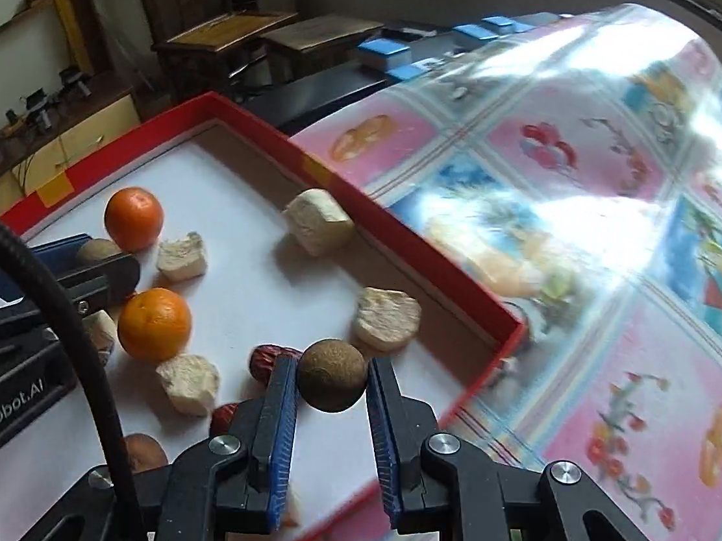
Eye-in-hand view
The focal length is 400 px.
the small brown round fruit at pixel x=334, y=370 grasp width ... 0.8 in
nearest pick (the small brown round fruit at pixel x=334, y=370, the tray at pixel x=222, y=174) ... the small brown round fruit
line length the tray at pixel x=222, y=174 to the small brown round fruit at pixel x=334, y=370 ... 7.0 in
